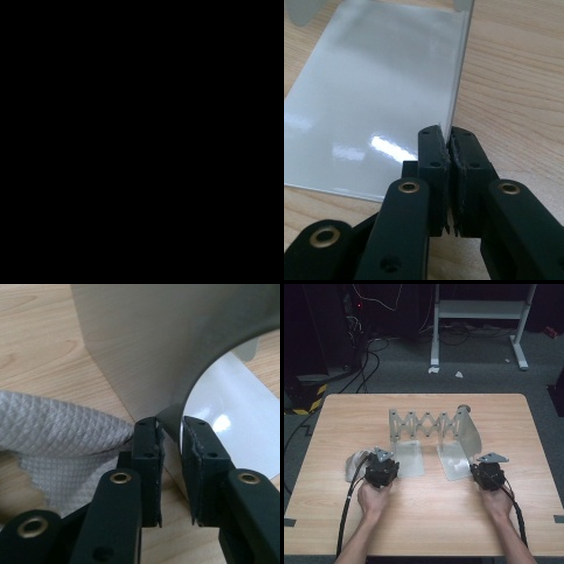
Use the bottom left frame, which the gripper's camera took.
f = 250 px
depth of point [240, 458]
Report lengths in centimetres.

13.6 centimetres

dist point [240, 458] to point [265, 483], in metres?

0.072 metres

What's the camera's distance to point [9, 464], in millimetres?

133 millimetres

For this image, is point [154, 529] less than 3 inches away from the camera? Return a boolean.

False

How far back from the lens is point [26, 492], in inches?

4.9 inches

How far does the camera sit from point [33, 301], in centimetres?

20.1 centimetres

